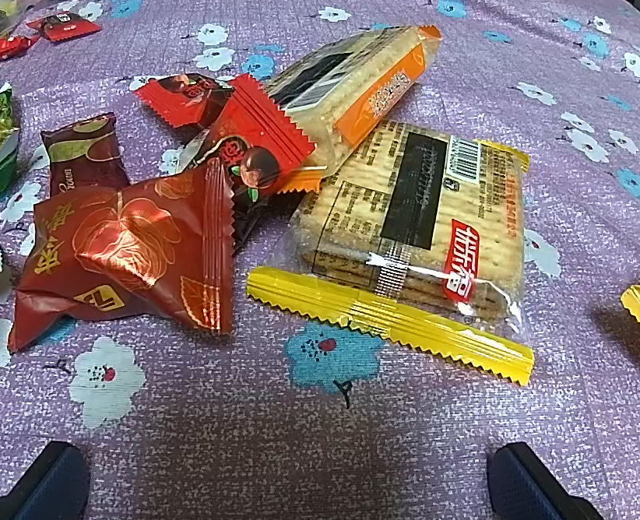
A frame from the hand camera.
> Camera-to-pixel [345, 355] range?
Approximately 5.1 in.
> Is pixel [29, 152] at less than 5 in from the camera?
No.
> Note to self: check how much farther pixel [21, 265] is from the camera than pixel [114, 437].
Approximately 1.3 in.
> How far off is pixel [346, 254] from whoever took this picture?
Approximately 5.1 in.
> Which has more distance from the camera: pixel [414, 363] or pixel [96, 138]?
Pixel [96, 138].
> Distance from pixel [414, 363] to pixel [114, 437]?
Approximately 3.3 in.
